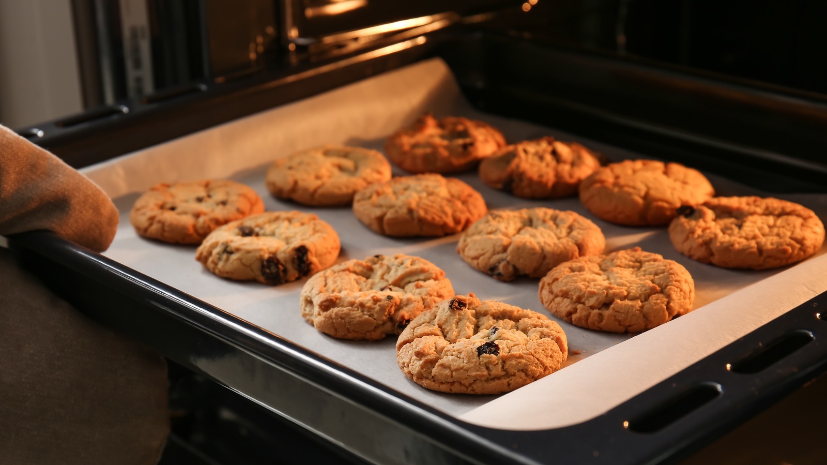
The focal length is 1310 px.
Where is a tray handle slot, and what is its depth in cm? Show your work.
Location: (675, 408)
Endpoints: (629, 430), (720, 386)
Apparent span = sqrt((720 - 629)^2 + (430 - 386)^2) = 101 px
Actual span: about 4.8 cm
Distance = focal length * actual span / apparent span = 1310 * 4.8 / 101 = 62.3 cm
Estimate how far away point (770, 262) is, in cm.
87.5
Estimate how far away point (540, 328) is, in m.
0.770
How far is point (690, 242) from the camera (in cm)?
90.0
